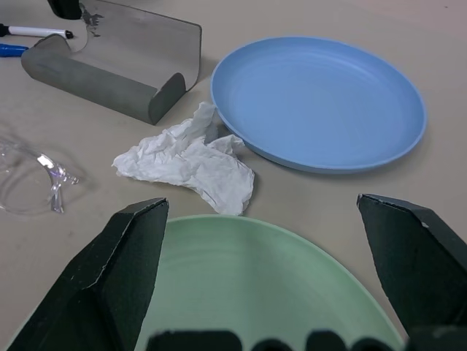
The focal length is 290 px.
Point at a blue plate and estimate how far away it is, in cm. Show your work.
Location: (320, 102)
Opposite edges: (211, 91), (426, 120)
Size in the image = sqrt((426 - 211)^2 + (120 - 91)^2) = 217 px
Physical size ≈ 17.9 cm
Distance = focal length * physical size / size in the image = 290 * 17.9 / 217 = 23.9 cm
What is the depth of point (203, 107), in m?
0.228
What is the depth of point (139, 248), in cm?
7.5
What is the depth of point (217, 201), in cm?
19.3
